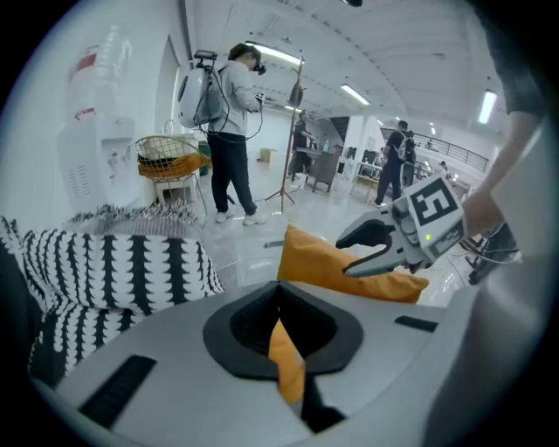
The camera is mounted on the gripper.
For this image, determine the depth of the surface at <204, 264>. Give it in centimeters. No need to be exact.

25 centimeters, roughly.

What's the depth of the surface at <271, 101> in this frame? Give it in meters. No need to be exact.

The depth is 4.35 meters.

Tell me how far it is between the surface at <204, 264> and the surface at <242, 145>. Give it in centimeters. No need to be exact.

About 88 centimeters.

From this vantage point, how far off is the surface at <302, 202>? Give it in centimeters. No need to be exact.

Close to 190 centimeters.

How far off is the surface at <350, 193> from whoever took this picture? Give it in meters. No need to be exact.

The camera is 2.83 meters from the surface at <350, 193>.

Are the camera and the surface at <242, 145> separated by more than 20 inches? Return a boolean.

true

